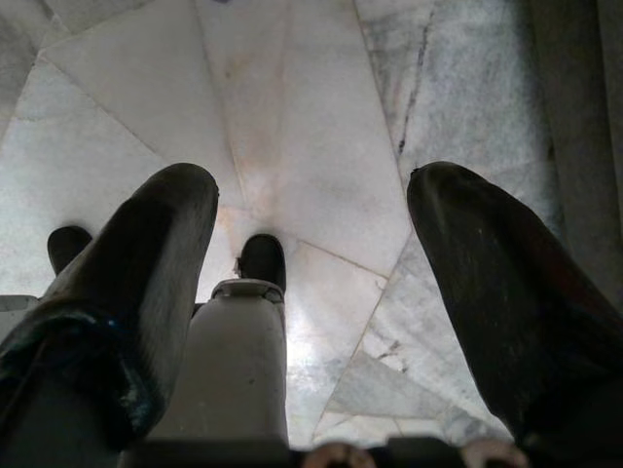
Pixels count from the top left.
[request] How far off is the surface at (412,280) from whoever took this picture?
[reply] ~66.1cm
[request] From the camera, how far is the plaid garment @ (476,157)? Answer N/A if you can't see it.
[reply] N/A
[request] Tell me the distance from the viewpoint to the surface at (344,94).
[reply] ~61.6cm
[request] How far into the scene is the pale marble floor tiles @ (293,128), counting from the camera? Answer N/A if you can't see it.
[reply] ~61.6cm
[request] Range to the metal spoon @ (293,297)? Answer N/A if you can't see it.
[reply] N/A
